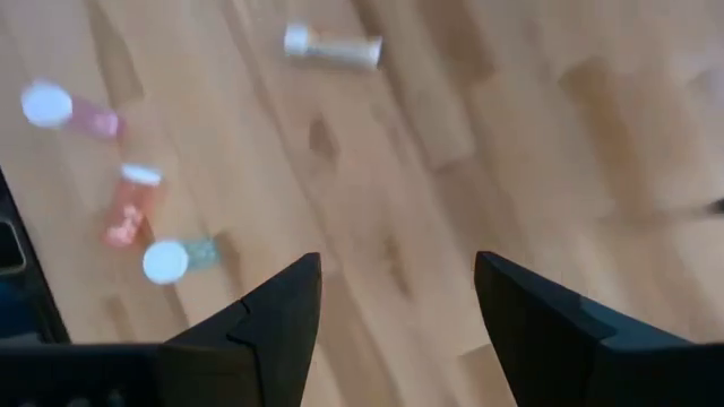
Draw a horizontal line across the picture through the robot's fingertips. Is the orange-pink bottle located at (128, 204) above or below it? above
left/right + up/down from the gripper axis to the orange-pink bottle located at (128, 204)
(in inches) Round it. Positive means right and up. -8, -2
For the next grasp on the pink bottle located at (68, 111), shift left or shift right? left
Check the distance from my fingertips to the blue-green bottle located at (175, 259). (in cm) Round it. 18
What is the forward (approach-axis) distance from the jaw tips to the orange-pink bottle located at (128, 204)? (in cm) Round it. 17
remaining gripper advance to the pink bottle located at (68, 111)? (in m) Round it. 0.15
